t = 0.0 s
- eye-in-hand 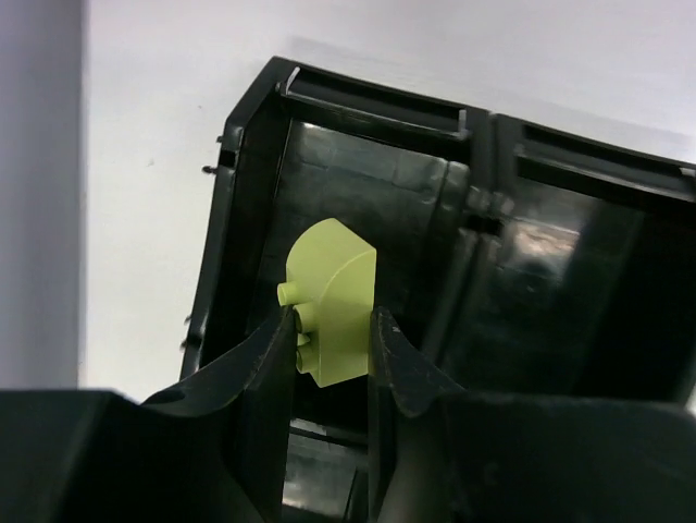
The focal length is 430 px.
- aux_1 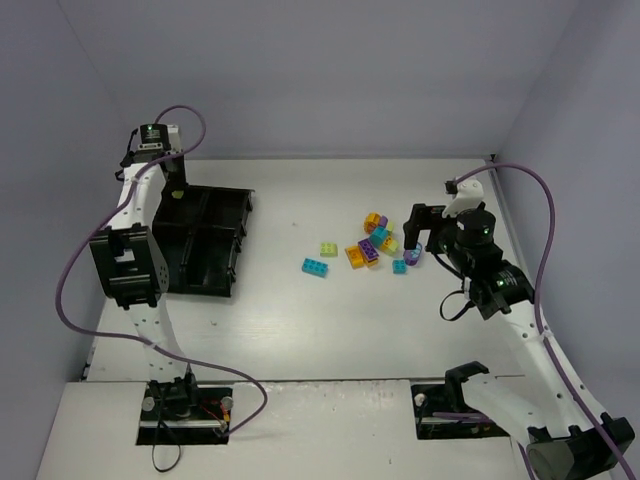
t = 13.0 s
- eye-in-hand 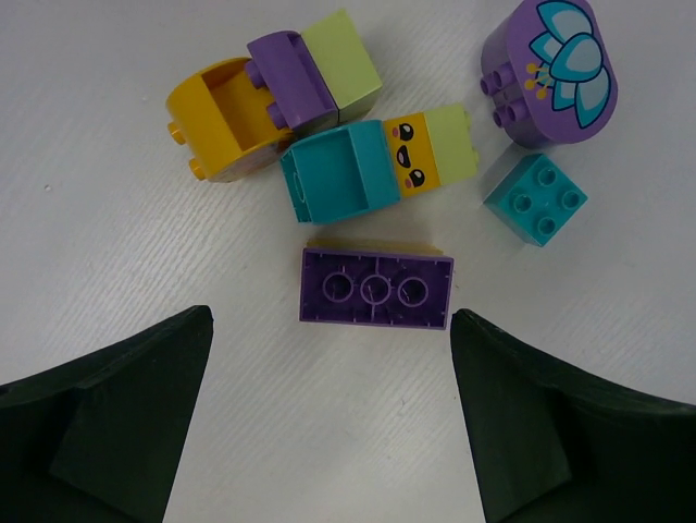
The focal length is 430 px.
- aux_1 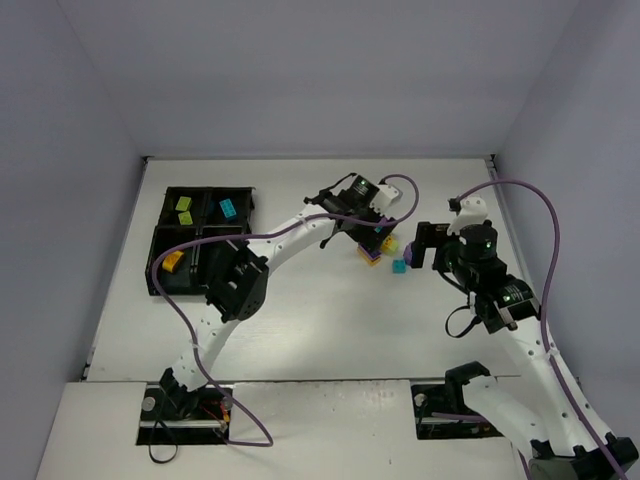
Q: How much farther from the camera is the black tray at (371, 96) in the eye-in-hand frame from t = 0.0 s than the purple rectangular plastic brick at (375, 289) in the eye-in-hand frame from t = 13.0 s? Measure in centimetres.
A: 3.9 cm.
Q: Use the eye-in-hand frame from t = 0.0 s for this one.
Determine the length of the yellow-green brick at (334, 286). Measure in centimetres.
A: 5.9 cm.
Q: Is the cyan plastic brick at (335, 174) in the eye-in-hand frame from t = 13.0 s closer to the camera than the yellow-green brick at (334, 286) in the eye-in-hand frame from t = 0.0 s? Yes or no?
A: No.
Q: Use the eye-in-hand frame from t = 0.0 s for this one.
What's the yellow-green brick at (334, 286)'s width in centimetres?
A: 3.4 cm.
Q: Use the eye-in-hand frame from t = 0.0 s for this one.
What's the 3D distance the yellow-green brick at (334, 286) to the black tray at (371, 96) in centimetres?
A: 13.3 cm.
